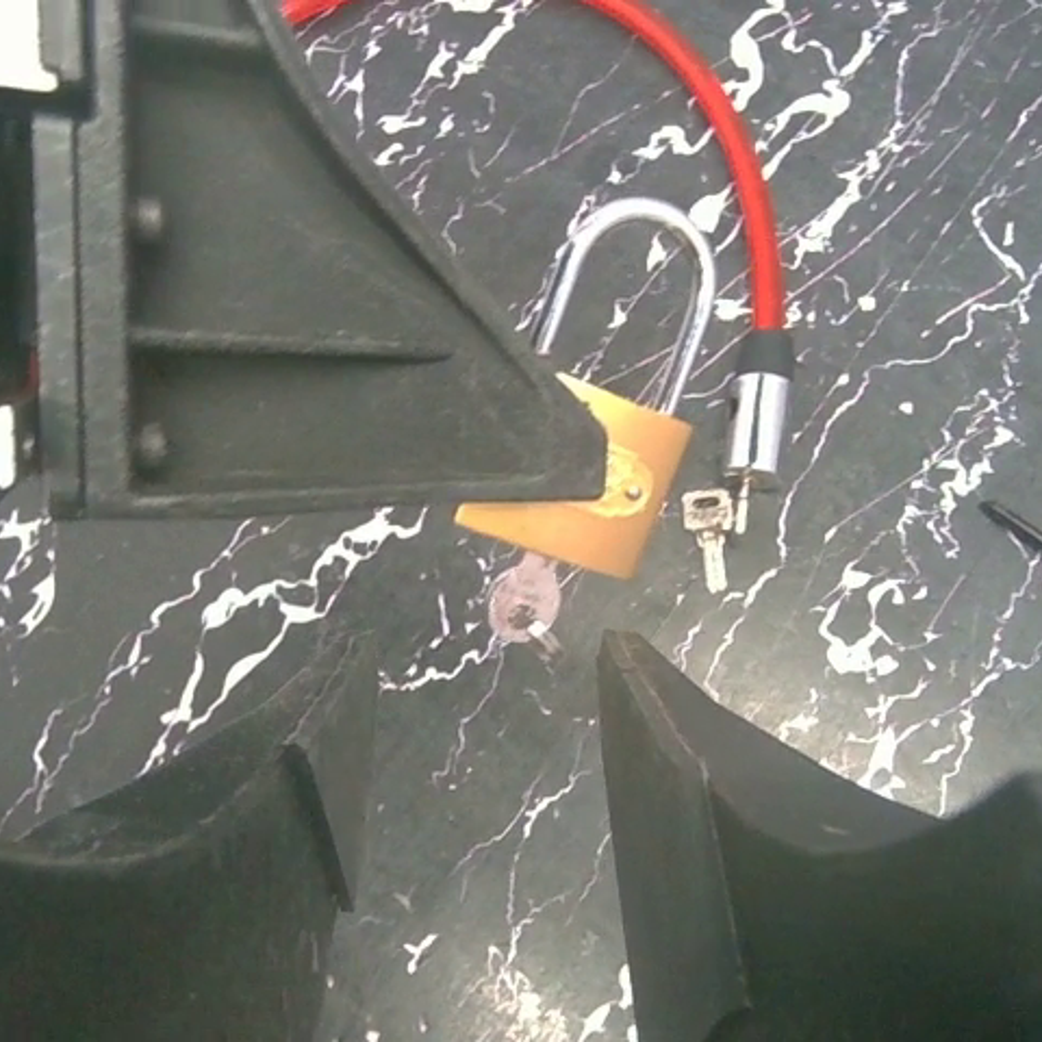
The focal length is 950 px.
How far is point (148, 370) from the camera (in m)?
0.130
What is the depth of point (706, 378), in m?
0.392
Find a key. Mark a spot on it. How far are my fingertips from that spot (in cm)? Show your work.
Where the fingertips would meet: pixel (489, 651), depth ≈ 14.9 cm
Key: pixel (706, 504), depth ≈ 37.6 cm
Ahead = object depth − fingertip depth = 37.6 − 14.9 = 22.7 cm
Right of the fingertips ≈ 8.4 cm
Down from the fingertips ≈ -2.9 cm
Distance = √(ahead² + right² + down²) = √(22.7² + 8.4² + (-2.9)²) = 24.4 cm
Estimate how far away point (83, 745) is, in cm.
39.6
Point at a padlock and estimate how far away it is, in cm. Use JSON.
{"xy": [591, 532], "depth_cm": 16.8}
